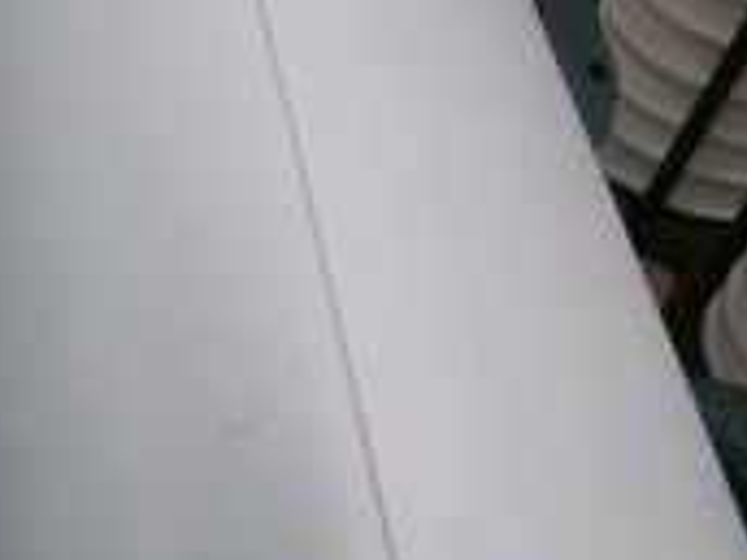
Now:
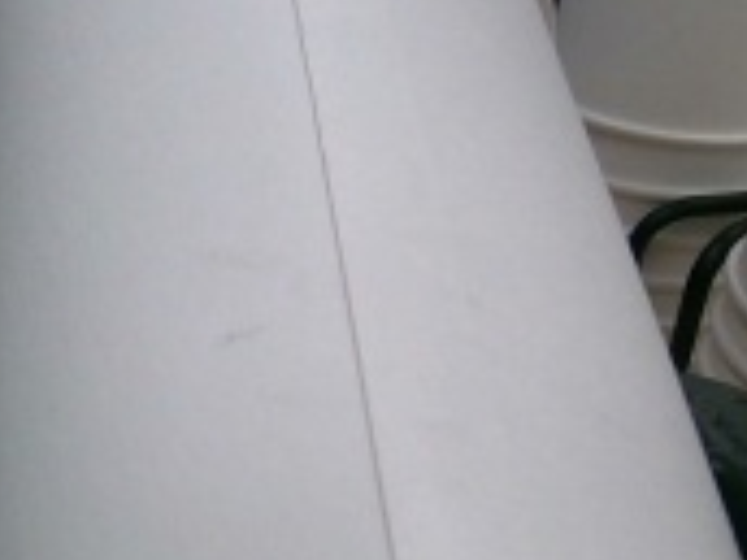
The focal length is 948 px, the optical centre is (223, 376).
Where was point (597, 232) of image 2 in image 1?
moved
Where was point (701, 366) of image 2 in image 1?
out of view
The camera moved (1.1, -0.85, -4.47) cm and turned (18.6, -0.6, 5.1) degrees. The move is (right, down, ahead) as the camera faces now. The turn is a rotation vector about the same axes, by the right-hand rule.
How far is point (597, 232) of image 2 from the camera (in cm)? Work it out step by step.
In image 1: it moved, so can't triangulate
Depth: about 8.5 cm
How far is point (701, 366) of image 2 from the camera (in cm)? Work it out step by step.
In image 1: out of view, so can't triangulate
Depth: about 26.0 cm
